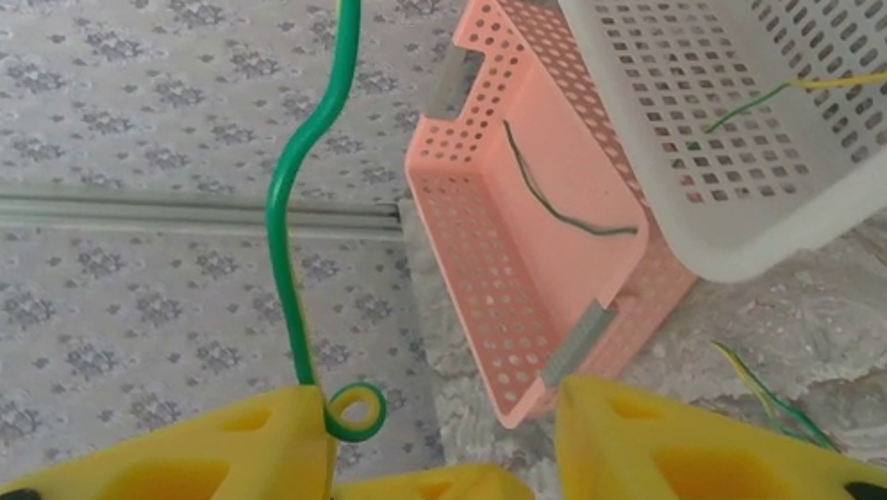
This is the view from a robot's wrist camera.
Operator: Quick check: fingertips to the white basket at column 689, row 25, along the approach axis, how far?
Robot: 34.3 cm along the approach axis.
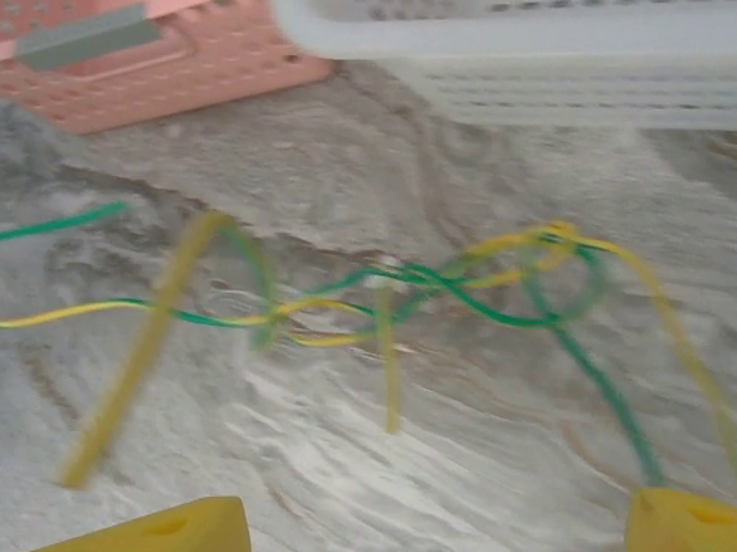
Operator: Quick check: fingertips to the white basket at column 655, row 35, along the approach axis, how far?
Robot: 10.2 cm along the approach axis.
